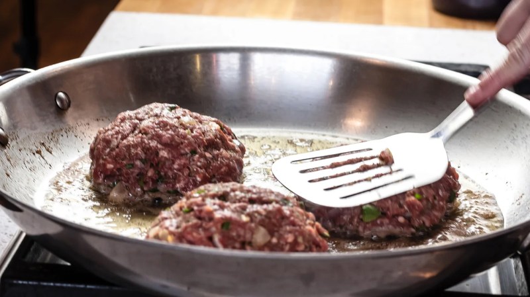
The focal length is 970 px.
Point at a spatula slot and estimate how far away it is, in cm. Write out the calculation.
Position in the image: (328, 156)
Edges: (291, 163), (371, 149)
Span in the image = sqrt((371 - 291)^2 + (163 - 149)^2) = 81 px
Real span: about 5.6 cm
Distance from the camera = focal length * real span / span in the image = 970 * 5.6 / 81 = 67.1 cm
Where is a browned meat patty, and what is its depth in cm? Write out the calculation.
Position in the image: (239, 221)
Edges: (159, 214), (326, 231)
Span in the image = sqrt((326 - 159)^2 + (231 - 214)^2) = 168 px
Real span: about 9.3 cm
Distance from the camera = focal length * real span / span in the image = 970 * 9.3 / 168 = 53.7 cm
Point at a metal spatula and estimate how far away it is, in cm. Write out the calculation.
Position in the image: (371, 165)
Edges: (286, 186), (483, 105)
Span in the image = sqrt((483 - 286)^2 + (186 - 105)^2) = 213 px
Real span: about 14.1 cm
Distance from the camera = focal length * real span / span in the image = 970 * 14.1 / 213 = 64.2 cm
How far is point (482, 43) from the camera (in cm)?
98.2
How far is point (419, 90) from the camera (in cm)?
75.9
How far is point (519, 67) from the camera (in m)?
0.599
